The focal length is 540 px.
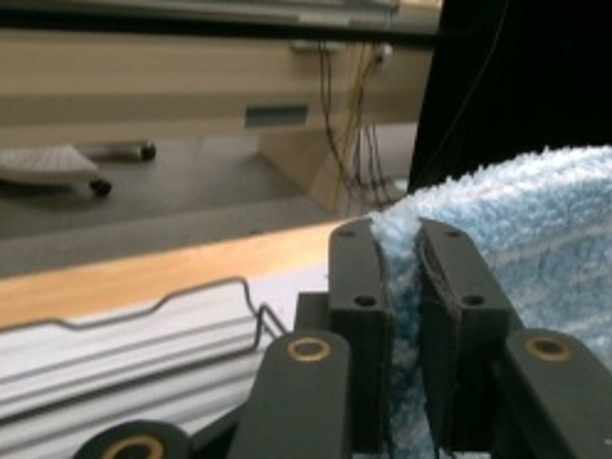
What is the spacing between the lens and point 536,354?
66 millimetres

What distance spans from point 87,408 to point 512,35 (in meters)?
1.466

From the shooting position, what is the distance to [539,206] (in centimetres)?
11.1

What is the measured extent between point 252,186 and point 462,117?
855 millimetres

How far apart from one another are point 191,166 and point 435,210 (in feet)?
6.890

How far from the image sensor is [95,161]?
6.739 feet

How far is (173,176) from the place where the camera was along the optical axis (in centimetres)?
204.3

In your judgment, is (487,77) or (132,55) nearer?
(132,55)

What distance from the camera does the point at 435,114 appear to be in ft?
5.188

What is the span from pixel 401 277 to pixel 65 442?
30.4 cm

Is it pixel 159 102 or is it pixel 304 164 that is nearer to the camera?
pixel 159 102

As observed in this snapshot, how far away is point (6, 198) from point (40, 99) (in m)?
0.567

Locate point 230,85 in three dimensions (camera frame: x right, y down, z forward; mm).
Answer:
(-210, -408, 1528)

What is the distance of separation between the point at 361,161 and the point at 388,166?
146mm

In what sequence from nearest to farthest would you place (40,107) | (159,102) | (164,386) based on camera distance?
(164,386)
(40,107)
(159,102)

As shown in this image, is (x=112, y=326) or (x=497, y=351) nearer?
(x=497, y=351)

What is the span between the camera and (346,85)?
1711mm

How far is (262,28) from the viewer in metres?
1.130

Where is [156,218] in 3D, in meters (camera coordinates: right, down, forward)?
(-0.481, -0.036, 1.763)

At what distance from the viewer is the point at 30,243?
153.9 centimetres

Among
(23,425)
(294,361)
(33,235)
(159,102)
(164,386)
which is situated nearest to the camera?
(294,361)

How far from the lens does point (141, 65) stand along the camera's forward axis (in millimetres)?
1381

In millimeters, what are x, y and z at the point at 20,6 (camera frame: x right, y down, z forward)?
(-467, -367, 902)
